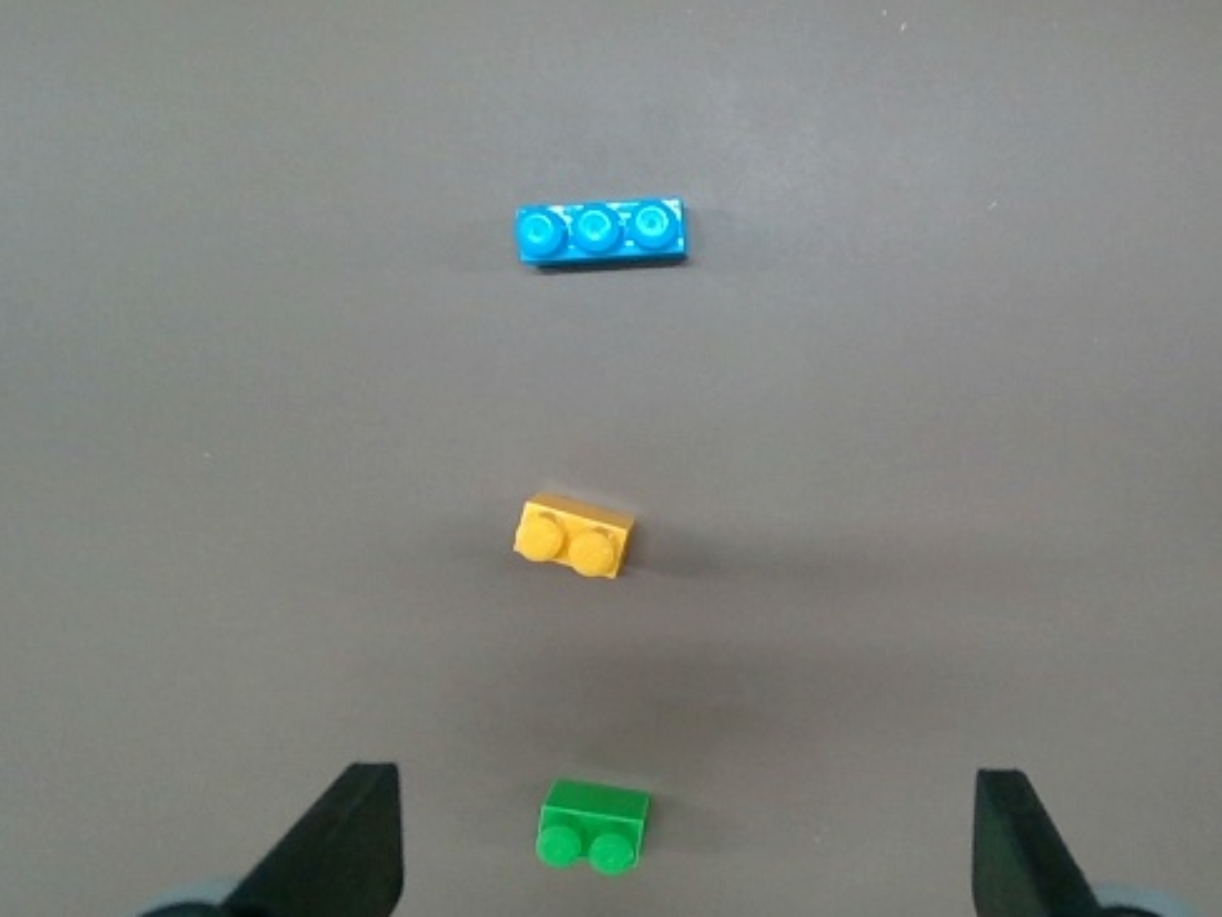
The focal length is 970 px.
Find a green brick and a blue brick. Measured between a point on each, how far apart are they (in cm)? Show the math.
Green brick: at (594, 828), depth ~ 58.4 cm
Blue brick: at (602, 234), depth ~ 54.0 cm
Offset across the image ~ 35.0 cm
Depth offset = 58.4 - 54.0 = 4.4 cm
Total distance = sqrt(offset across the image**2 + depth offset**2) = sqrt(35.0**2 + 4.4**2) = 35.3 cm
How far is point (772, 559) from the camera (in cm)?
61.1
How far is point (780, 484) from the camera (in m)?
0.606
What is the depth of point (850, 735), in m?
0.623
